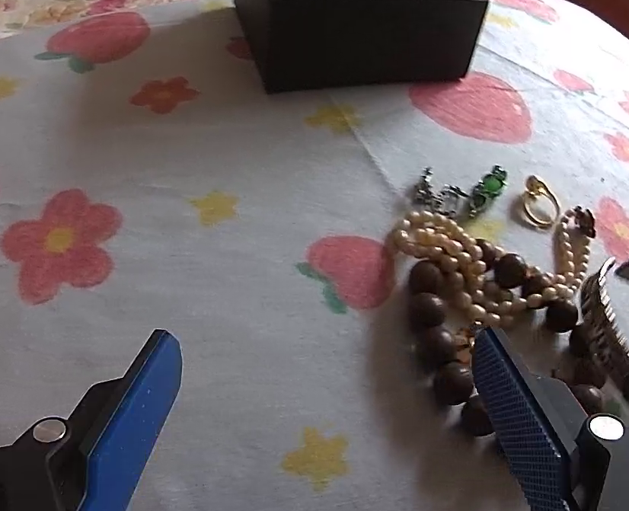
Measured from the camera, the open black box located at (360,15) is 21.1 cm away.
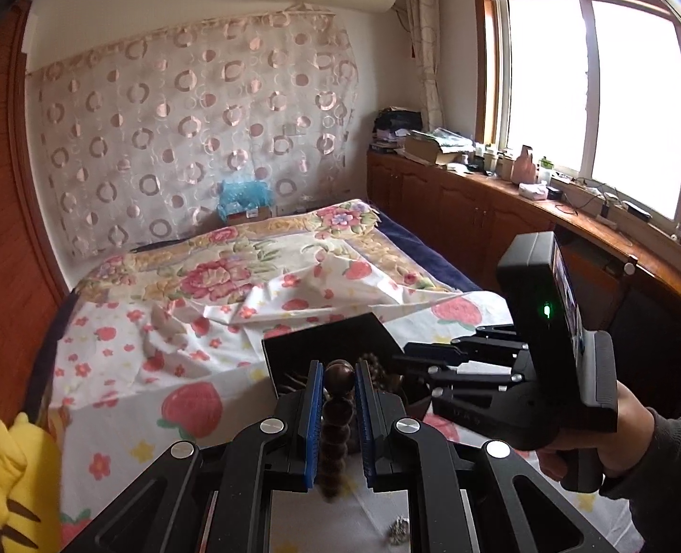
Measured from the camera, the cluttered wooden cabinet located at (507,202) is 122.5 cm away.
